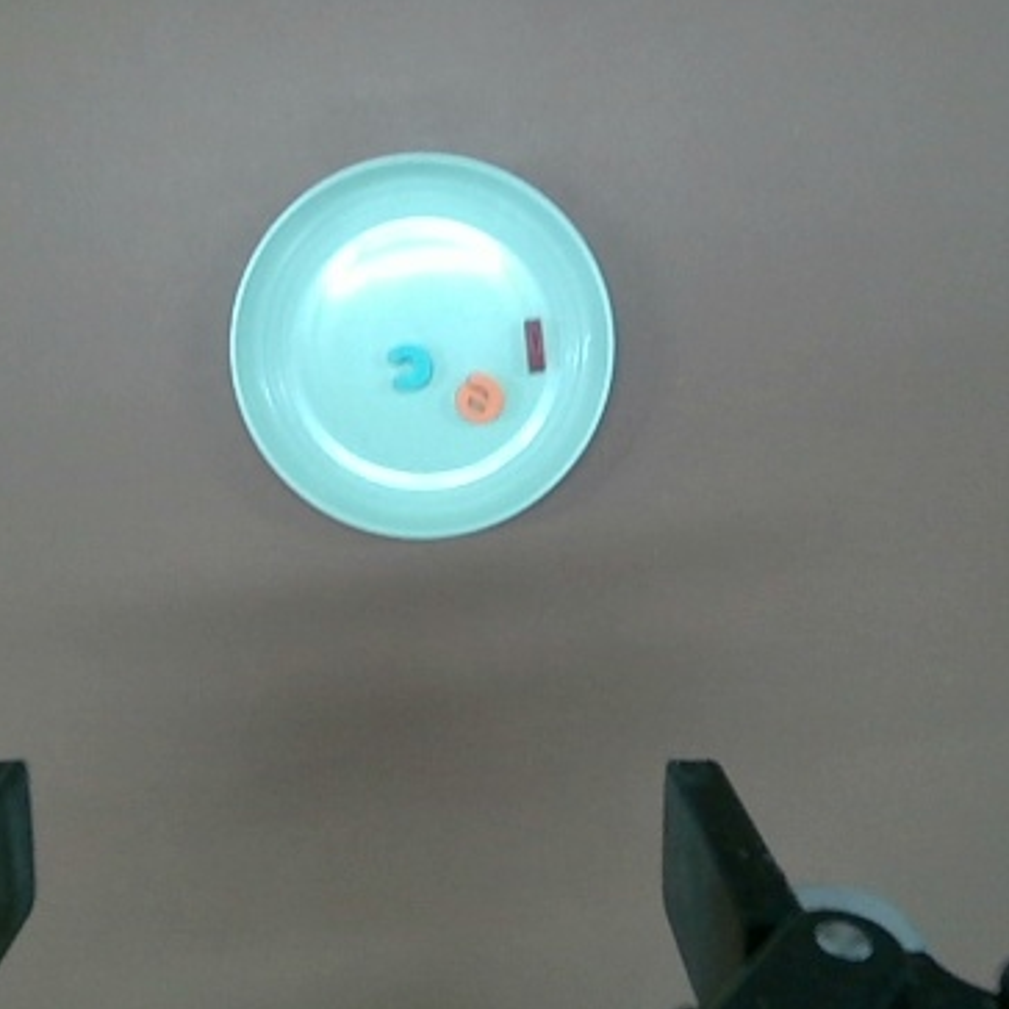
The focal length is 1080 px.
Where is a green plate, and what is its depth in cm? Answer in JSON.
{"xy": [419, 317], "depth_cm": 57.0}
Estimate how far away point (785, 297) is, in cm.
57.5
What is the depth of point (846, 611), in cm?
58.0
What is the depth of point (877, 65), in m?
0.570
